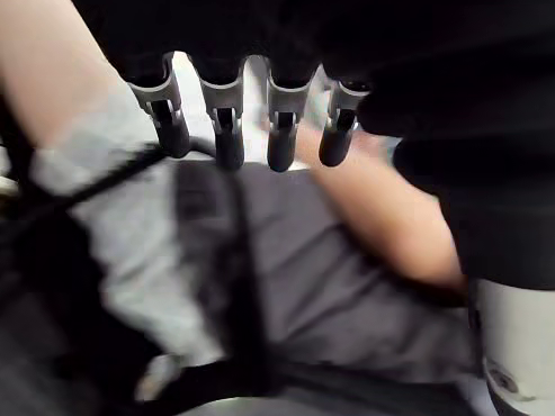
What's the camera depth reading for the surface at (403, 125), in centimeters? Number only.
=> 7.1
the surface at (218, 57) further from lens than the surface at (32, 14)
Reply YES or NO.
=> NO
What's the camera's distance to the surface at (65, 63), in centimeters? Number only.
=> 28.2
